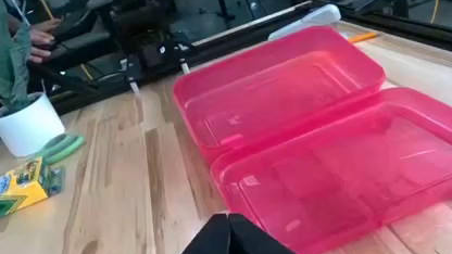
L/R of the crayon box at (15, 190) w.r.t. gripper = left
the crayon box at (15, 190) depth from viewpoint (centimeters) = 43
